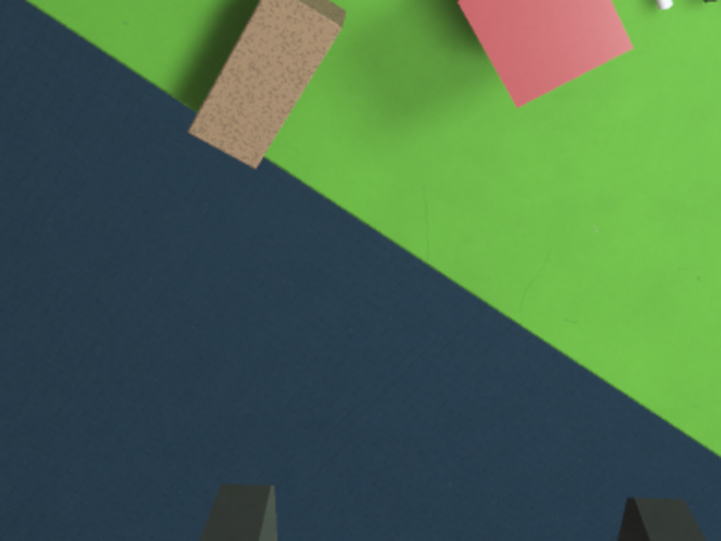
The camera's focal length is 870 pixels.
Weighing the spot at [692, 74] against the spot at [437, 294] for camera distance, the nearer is the spot at [692, 74].
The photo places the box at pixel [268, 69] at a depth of 0.4 m.
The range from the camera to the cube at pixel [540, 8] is 0.3 m.
